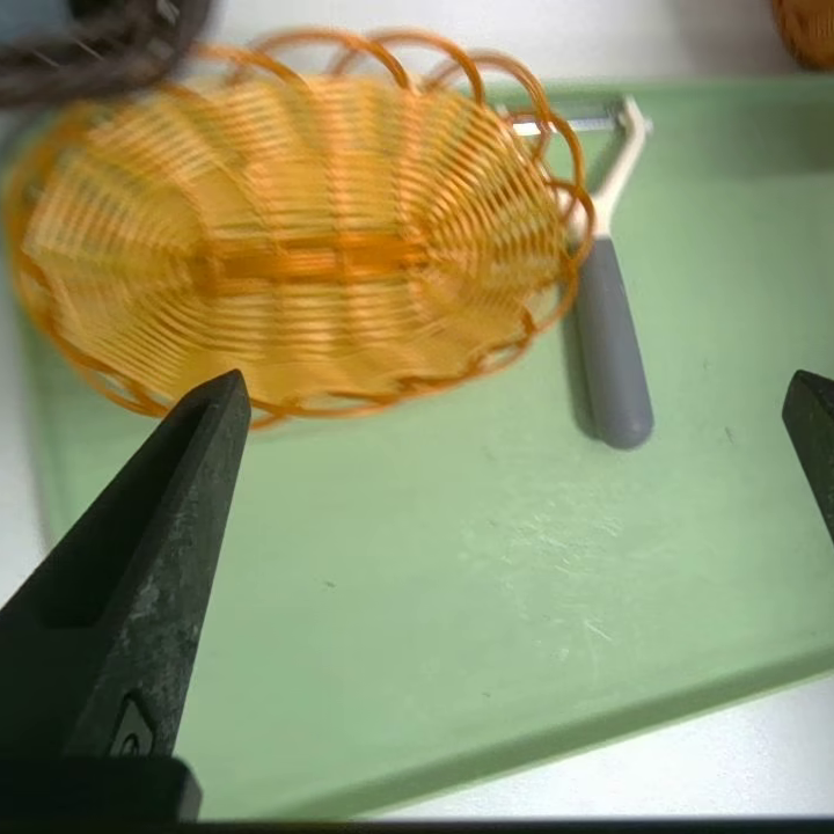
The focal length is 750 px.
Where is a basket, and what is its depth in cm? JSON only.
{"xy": [290, 227], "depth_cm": 26.4}
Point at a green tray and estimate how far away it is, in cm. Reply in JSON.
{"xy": [511, 592], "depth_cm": 30.3}
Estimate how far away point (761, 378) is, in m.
0.335
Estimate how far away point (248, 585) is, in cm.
27.7
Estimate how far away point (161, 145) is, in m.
0.234
